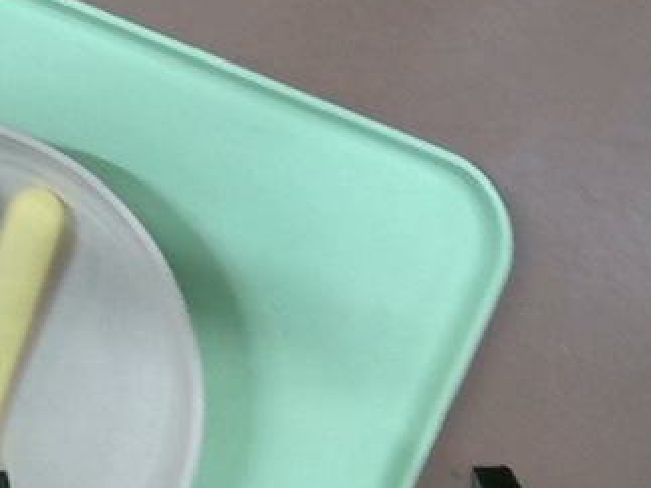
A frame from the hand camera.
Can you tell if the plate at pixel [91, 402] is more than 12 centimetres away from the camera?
Yep.

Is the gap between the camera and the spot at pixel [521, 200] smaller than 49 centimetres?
Yep.

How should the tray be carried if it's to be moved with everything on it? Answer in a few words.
Keep it level, lifting slowly.

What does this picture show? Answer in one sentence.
A pale grey round plate with a yellow, rounded-ended object on it sits on a mint green tray on a brown surface.

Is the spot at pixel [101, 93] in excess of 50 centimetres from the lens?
Nope.

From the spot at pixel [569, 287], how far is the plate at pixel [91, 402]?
18.4 centimetres.

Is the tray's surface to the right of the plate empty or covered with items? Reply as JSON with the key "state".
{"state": "empty"}

